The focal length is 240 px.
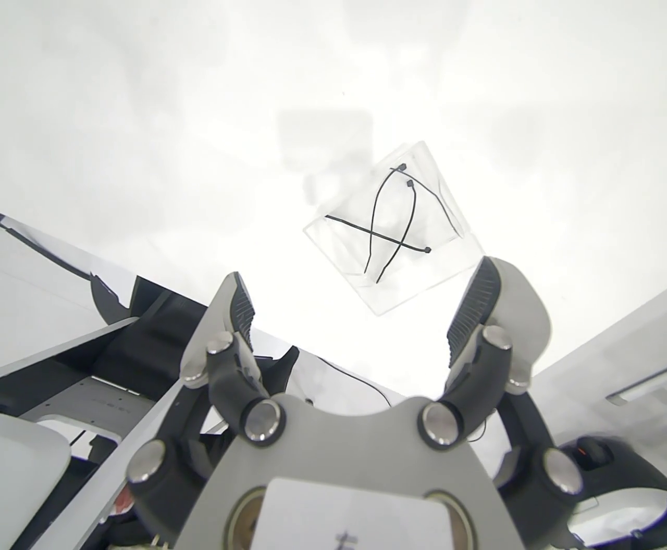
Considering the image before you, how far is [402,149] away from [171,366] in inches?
27.60

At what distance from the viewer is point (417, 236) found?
0.203m

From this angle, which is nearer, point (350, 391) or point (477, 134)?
point (477, 134)

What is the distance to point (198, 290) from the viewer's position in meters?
0.236

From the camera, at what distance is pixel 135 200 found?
19.8 centimetres

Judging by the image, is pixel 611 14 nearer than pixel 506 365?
No

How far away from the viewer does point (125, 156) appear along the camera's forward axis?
0.600 feet

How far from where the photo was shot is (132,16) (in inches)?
5.70

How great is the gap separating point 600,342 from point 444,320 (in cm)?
141.9

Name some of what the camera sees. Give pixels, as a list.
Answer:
- clear shallow tray (416, 278)

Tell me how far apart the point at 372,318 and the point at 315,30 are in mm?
233

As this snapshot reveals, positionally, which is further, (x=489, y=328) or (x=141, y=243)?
(x=141, y=243)

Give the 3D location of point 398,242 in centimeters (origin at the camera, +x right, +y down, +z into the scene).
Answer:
(3.9, -1.3, 20.2)

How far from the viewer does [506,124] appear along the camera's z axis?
0.531ft

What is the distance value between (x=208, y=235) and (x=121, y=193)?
0.074 meters

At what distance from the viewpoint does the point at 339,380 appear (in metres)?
1.335

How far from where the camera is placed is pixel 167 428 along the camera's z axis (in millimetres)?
69

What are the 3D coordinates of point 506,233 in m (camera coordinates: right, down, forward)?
(0.131, -0.021, 0.198)
